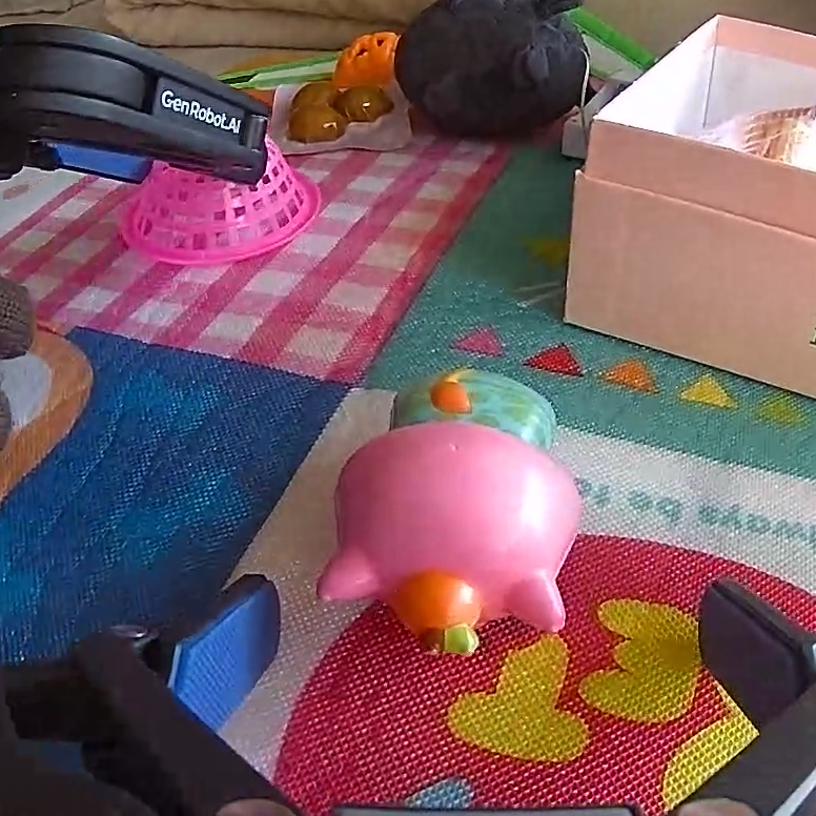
Would the left-right distance between the pink strainer near column 179, row 219 and the black plush near column 494, row 62 start shrinking if the pink strainer near column 179, row 219 rolled toward the left of the picture?
No
If the camera focused exactly on the pink squishy toy near column 453, row 509, would the black plush near column 494, row 62 be blurred because it lies in front of the focus or behind the focus?
Behind the focus
Pushing the pink squishy toy near column 453, row 509 over toward the pink strainer near column 179, row 219: right or left, camera view?
Left
Judging sizes from this photo as if everything were the same distance away, would you overestimate or underestimate the size of the black plush near column 494, row 62 relative to the pink squishy toy near column 453, row 509?
Underestimate
